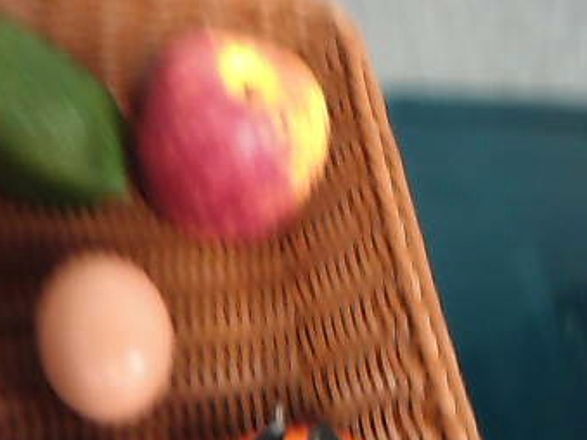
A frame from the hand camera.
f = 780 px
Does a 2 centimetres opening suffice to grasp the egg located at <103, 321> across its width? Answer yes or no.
No.
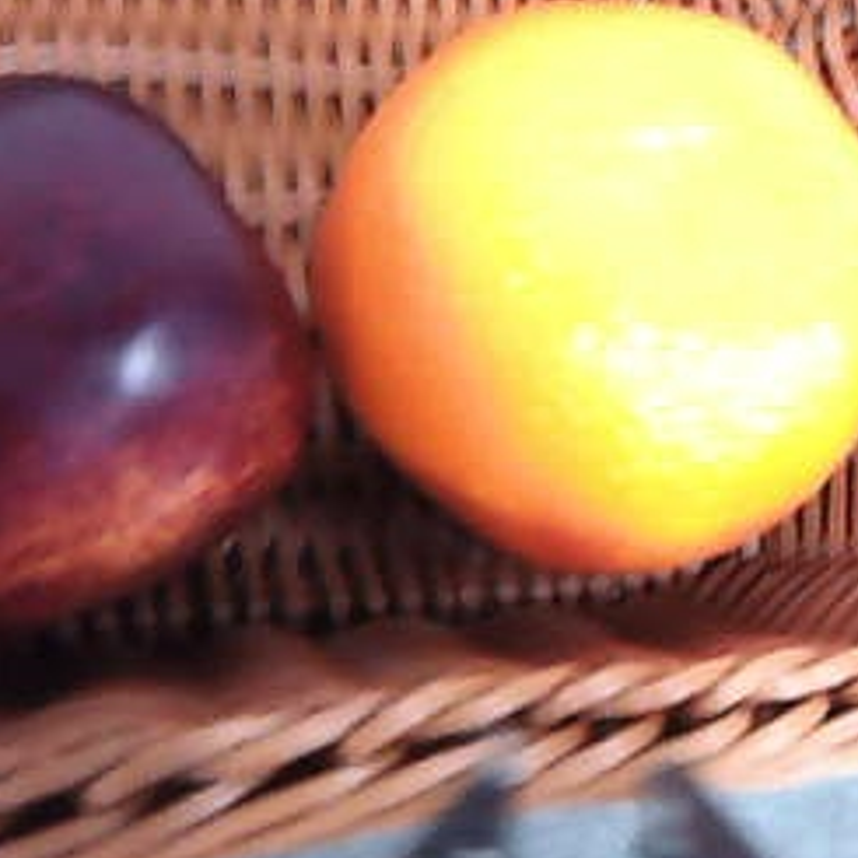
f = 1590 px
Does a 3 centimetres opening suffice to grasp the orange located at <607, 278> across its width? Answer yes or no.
No.
